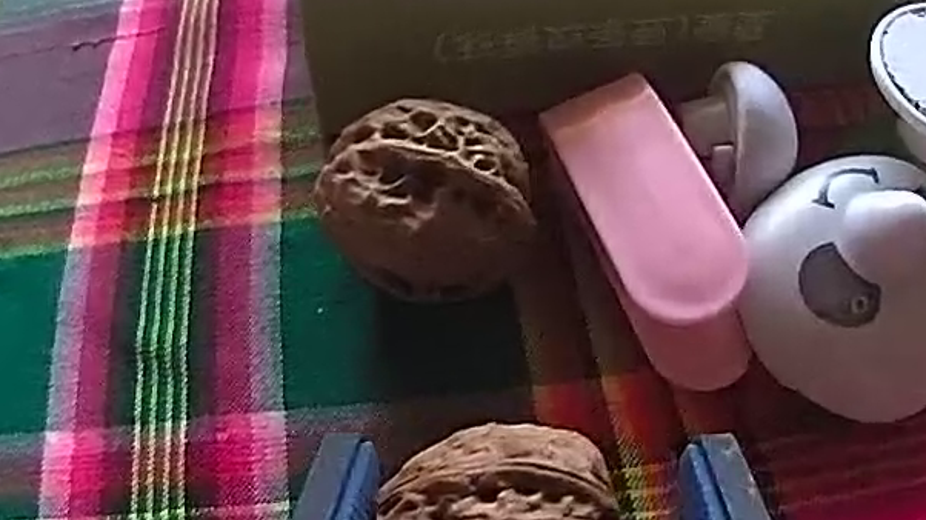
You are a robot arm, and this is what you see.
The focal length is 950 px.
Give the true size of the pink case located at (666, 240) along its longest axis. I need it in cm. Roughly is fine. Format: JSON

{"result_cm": 5}

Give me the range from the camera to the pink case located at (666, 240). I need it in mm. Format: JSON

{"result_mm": 129}

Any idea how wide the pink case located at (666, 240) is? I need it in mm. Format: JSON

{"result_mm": 19}

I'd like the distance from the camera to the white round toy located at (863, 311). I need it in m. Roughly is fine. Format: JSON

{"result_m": 0.13}

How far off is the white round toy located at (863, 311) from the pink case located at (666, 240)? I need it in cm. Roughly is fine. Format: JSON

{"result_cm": 3}

